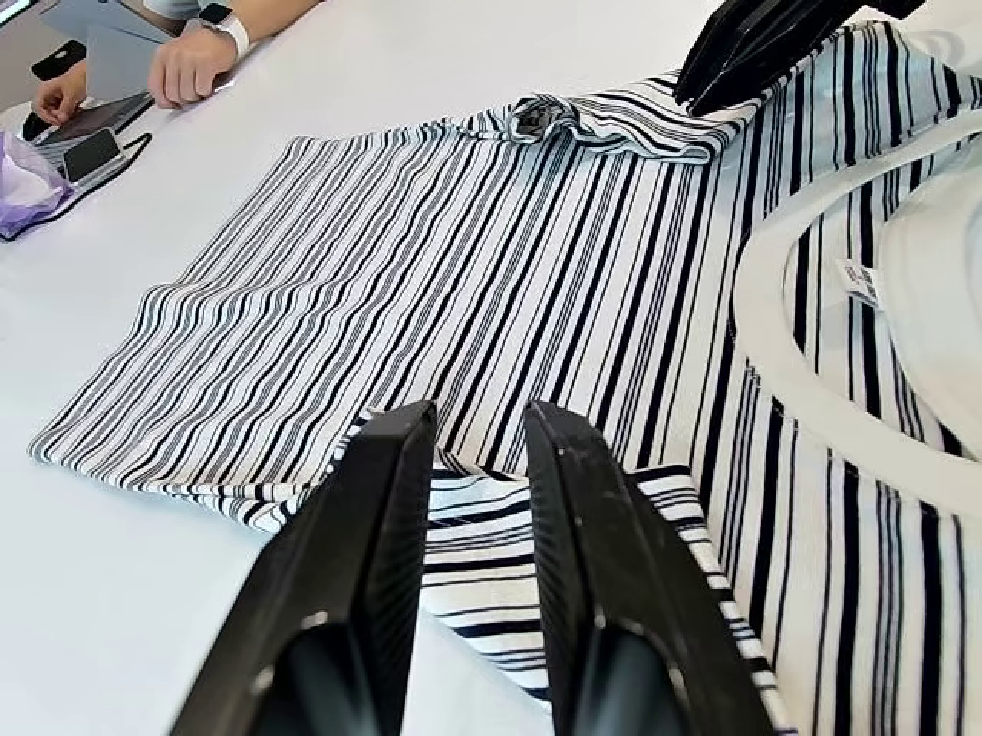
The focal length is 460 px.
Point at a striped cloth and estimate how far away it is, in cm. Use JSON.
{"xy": [540, 246], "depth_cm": 25.0}
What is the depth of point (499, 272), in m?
0.249
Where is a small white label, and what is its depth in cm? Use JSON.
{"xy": [861, 279], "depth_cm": 18.1}
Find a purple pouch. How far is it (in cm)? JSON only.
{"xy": [32, 187], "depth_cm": 54.6}
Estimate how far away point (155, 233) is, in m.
0.410
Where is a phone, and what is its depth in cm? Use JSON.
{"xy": [89, 160], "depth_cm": 58.5}
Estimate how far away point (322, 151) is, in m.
0.400
